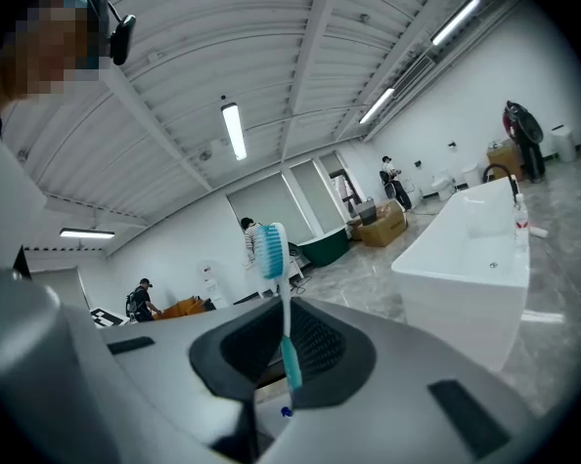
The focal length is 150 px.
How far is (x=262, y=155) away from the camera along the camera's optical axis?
10.639 feet

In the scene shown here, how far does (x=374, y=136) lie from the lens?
3.862 metres

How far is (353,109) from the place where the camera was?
2.604m

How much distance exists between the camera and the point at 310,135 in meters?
3.261

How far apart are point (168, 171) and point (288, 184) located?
268.7 centimetres

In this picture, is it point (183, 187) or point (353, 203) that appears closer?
point (183, 187)

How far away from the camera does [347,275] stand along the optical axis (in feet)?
7.113

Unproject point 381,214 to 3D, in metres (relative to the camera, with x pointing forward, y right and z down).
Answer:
(2.524, 1.724, -0.323)

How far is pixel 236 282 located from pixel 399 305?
3167 millimetres

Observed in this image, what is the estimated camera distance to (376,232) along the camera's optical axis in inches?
96.04

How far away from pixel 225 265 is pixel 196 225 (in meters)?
1.204

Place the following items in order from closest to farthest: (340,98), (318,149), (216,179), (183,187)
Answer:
(340,98), (183,187), (216,179), (318,149)

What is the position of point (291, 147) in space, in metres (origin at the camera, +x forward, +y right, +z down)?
(3.469, 0.043, -2.189)

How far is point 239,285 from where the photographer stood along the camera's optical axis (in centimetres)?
326.0

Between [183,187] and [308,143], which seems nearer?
[183,187]

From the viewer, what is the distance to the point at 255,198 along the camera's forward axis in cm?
361.2

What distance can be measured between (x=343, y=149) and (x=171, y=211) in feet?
16.478
